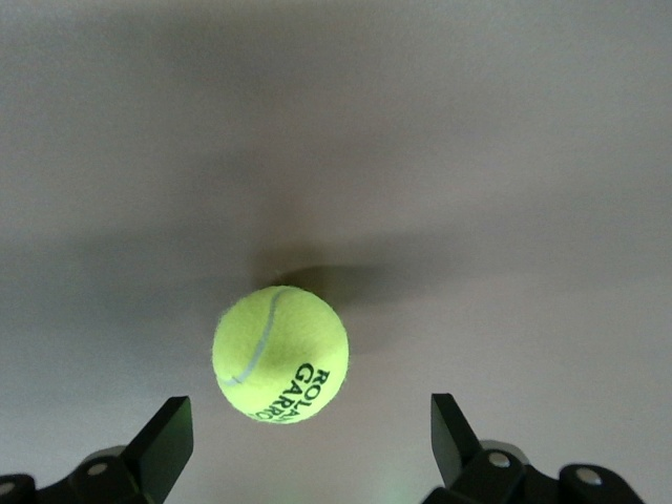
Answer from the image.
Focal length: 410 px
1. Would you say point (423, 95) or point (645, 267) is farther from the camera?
Point (645, 267).
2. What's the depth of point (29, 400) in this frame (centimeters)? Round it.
About 27 centimetres.
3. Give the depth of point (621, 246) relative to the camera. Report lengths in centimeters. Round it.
About 20 centimetres.
